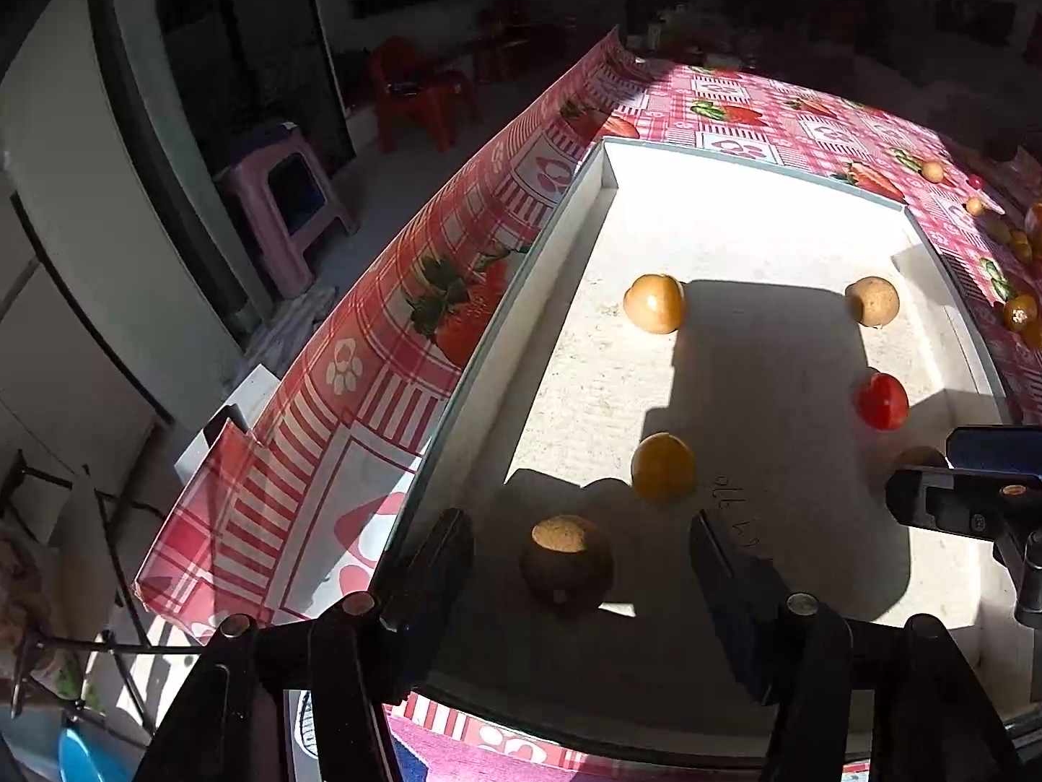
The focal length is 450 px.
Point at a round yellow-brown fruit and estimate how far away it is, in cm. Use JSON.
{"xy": [654, 300], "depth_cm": 16.8}
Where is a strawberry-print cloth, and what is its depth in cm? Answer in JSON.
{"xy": [286, 515], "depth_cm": 10.7}
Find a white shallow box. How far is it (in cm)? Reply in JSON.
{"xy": [562, 388], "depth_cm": 16.9}
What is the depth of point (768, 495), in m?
0.140
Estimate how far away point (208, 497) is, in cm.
7.7
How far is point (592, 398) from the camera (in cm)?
16.5
